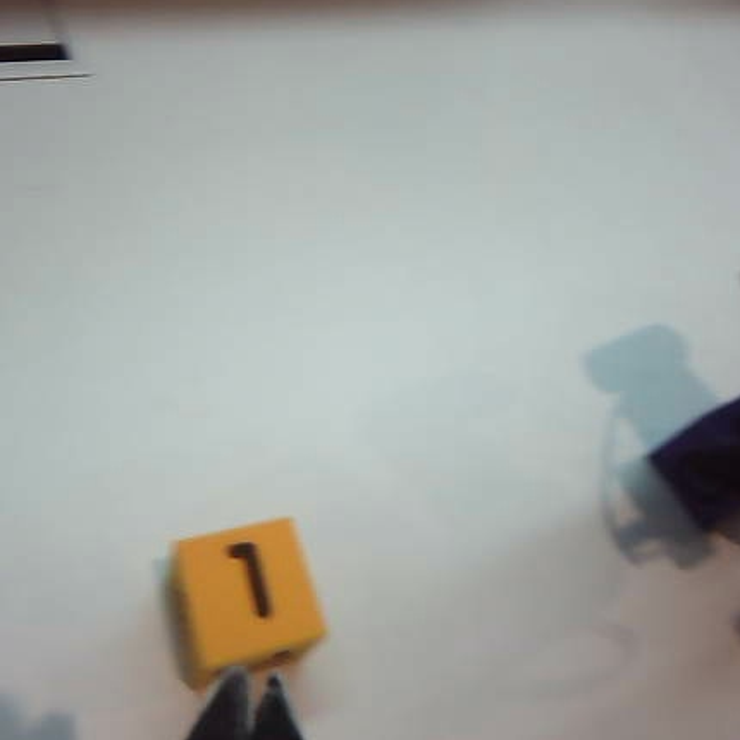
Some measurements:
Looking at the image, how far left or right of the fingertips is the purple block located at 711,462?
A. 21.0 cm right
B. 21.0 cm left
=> A.
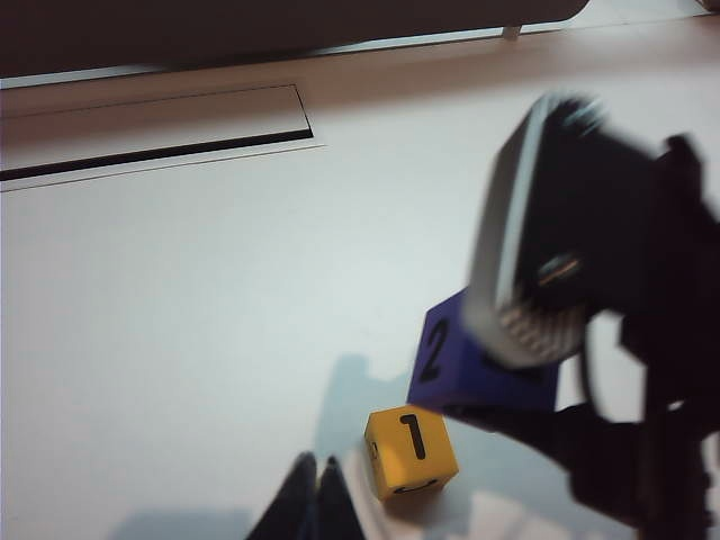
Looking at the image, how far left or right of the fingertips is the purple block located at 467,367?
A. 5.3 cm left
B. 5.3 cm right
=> B.
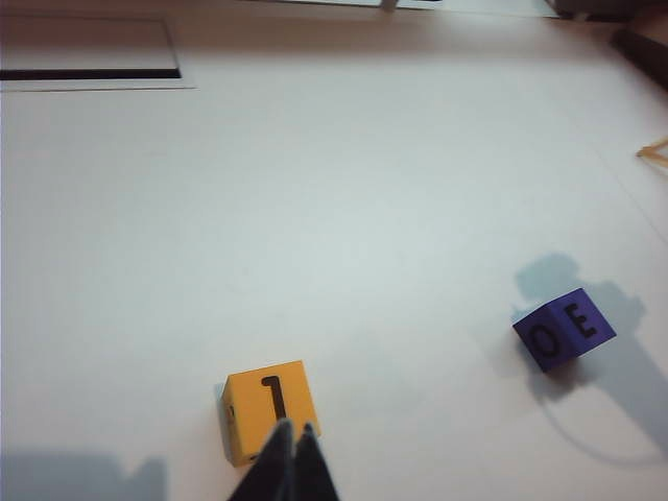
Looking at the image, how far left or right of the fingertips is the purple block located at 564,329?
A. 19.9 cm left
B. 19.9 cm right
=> B.
